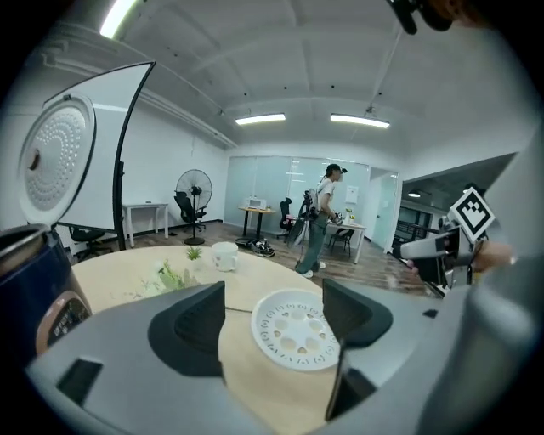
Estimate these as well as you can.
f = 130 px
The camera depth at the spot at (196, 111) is 2.55 m.
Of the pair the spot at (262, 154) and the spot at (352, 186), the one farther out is the spot at (262, 154).
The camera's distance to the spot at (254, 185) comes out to 3.96 m.
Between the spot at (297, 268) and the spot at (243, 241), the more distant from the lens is the spot at (243, 241).
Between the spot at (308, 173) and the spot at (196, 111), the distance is 3.58 m.
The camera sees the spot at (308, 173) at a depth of 3.43 m.
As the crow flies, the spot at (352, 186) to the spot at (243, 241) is 3.14 m.
